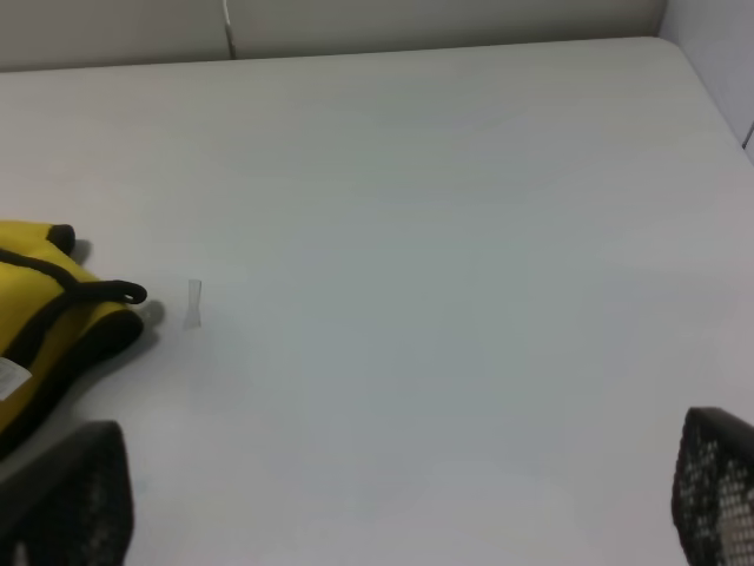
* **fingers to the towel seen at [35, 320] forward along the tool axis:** 25.5 centimeters
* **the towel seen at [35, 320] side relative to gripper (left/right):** left
